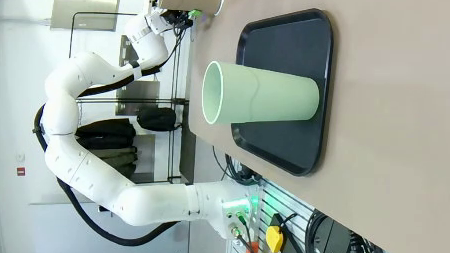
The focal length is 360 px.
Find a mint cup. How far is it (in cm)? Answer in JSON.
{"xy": [241, 94], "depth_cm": 45.8}
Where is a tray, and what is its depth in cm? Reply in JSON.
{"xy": [292, 42], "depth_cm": 59.2}
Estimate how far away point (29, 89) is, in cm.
342.5
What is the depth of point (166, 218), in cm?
98.0
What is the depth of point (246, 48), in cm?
74.9
